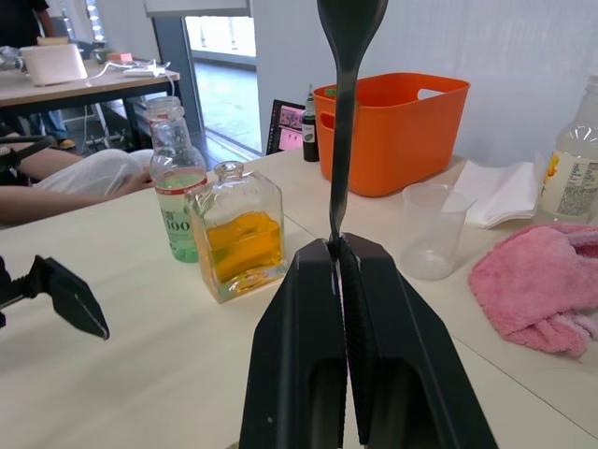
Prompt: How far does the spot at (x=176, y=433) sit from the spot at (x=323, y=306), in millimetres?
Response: 274

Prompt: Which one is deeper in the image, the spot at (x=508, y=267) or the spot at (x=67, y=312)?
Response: spot at (x=508, y=267)

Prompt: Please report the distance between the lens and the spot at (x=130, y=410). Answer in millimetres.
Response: 293

